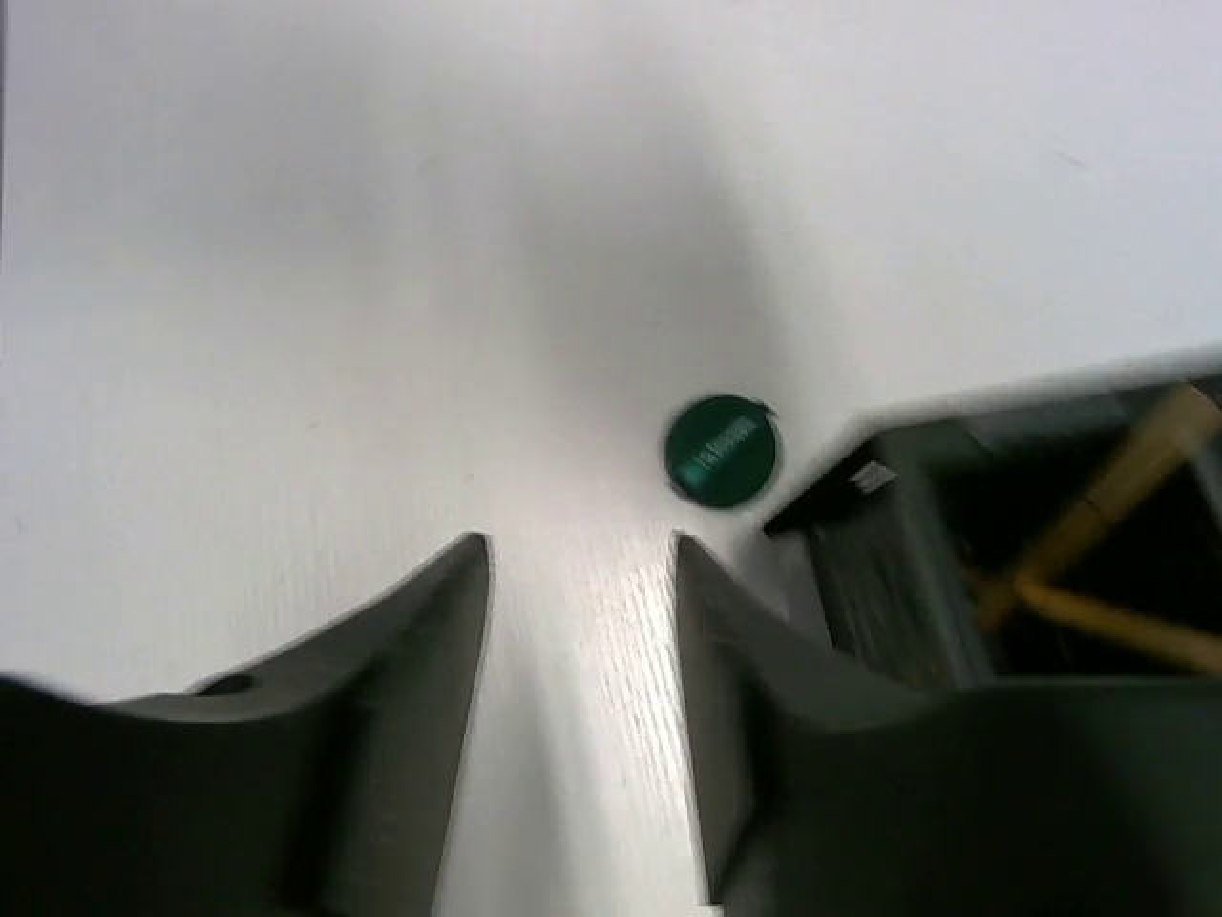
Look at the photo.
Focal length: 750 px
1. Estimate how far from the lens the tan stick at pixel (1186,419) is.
Approximately 0.199 m.
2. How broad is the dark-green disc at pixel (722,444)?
I'd estimate 0.049 m.
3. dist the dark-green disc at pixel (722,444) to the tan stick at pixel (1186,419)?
That's roughly 0.164 m.
